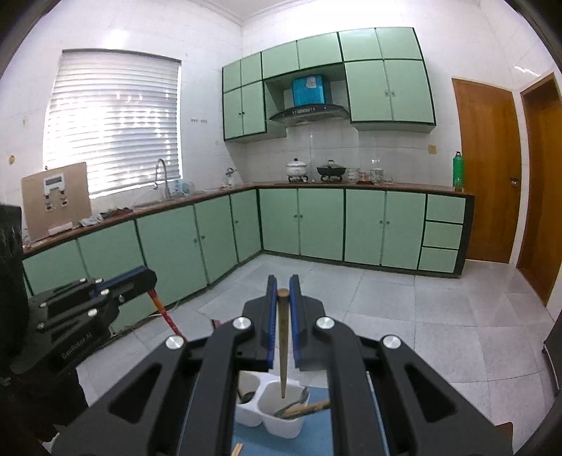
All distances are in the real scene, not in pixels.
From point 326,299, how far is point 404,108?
1.709m

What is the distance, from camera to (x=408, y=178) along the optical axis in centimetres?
193.9

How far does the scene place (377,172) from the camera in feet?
5.670

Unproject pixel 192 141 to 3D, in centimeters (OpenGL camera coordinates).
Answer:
(-98.2, 96.9, -206.7)

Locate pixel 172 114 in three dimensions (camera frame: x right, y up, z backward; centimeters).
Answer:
(-113.5, 119.1, -179.1)

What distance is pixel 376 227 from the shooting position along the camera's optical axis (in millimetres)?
1772

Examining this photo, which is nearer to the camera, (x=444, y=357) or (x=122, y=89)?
(x=444, y=357)

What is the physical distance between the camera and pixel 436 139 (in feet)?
5.442

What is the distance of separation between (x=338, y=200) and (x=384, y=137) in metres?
0.916

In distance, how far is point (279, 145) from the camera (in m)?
2.578

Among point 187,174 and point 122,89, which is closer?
point 122,89

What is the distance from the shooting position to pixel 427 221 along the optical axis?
1.515m

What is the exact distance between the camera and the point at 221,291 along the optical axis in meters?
1.708

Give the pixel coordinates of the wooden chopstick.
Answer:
[282, 336]

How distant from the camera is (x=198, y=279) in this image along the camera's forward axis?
64.81 inches

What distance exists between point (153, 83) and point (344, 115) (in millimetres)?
2002

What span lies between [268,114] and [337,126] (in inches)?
30.54

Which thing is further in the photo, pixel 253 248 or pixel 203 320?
pixel 253 248
